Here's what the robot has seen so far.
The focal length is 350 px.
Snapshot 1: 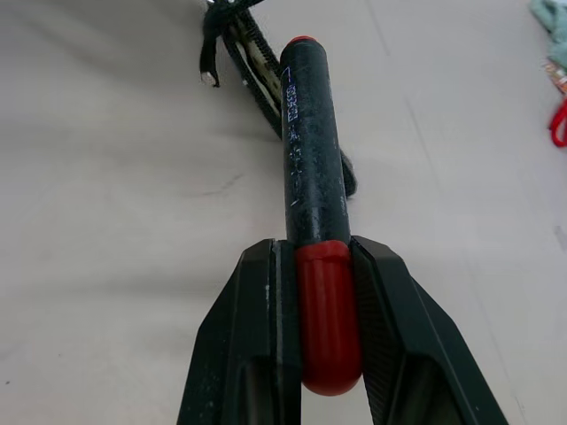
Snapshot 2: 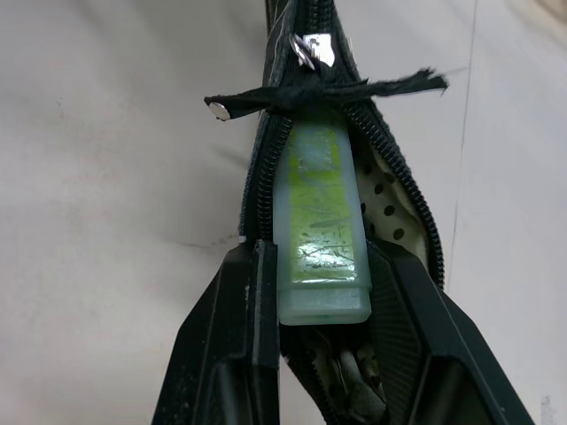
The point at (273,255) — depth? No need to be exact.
around 8 cm

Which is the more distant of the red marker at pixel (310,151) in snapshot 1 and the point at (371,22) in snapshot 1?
the point at (371,22) in snapshot 1

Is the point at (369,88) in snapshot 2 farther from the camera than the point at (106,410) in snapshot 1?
no

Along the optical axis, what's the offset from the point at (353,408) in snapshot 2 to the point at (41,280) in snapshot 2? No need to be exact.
around 6 cm

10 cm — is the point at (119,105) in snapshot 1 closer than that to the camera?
no

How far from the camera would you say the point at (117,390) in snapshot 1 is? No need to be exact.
around 16 cm

